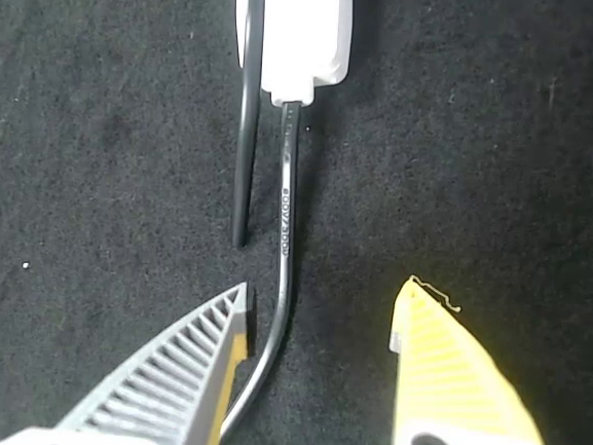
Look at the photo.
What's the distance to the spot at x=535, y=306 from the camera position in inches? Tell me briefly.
It's roughly 4.8 inches from the lens.
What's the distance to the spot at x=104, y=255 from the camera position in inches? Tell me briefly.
It's roughly 6.3 inches from the lens.
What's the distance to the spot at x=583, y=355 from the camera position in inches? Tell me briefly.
It's roughly 4.7 inches from the lens.
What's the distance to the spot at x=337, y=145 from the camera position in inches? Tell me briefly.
It's roughly 5.5 inches from the lens.
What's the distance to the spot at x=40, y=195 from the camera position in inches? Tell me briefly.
It's roughly 6.7 inches from the lens.
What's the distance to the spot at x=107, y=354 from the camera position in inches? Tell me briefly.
It's roughly 6.2 inches from the lens.
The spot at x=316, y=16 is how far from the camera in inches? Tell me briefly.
4.9 inches from the camera.
